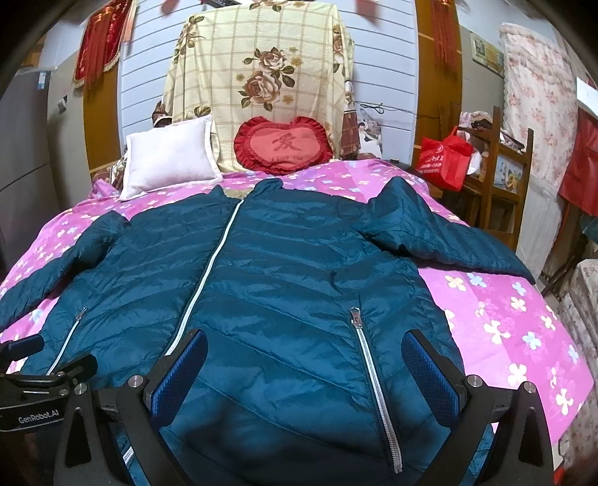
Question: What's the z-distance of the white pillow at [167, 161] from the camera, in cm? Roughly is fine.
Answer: The camera is 73 centimetres from the white pillow at [167, 161].

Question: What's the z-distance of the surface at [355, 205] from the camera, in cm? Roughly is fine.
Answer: The camera is 48 centimetres from the surface at [355, 205].

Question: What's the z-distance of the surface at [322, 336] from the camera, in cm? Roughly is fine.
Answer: The camera is 20 centimetres from the surface at [322, 336].

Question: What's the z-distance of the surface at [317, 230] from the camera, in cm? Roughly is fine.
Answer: The camera is 39 centimetres from the surface at [317, 230].

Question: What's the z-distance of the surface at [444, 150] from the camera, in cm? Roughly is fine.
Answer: The camera is 89 centimetres from the surface at [444, 150].

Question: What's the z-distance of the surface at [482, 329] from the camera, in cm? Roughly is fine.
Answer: The camera is 22 centimetres from the surface at [482, 329].

